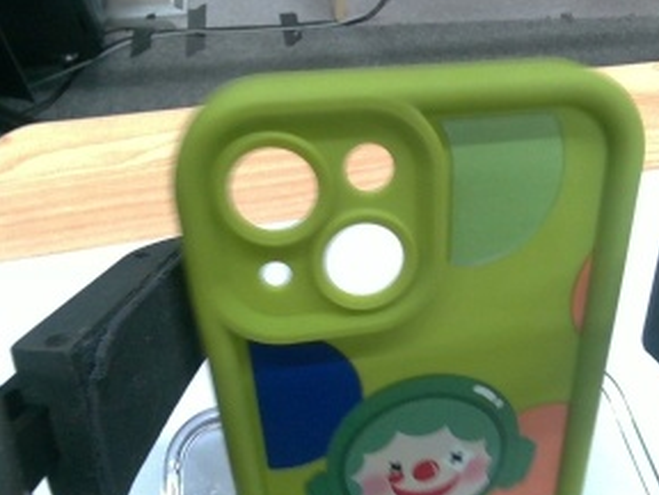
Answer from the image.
- What's the camera's distance to the point at 197,81? I need it in m. A rough figure will do.
- 1.34 m from the camera.
- Is the camera closer to the point at 348,56 than to the point at 607,436?
- no
- How much farther from the viewer is the point at 62,264 than the point at 616,418? I need it in m. A rough figure will do.
- Around 0.04 m, I think.
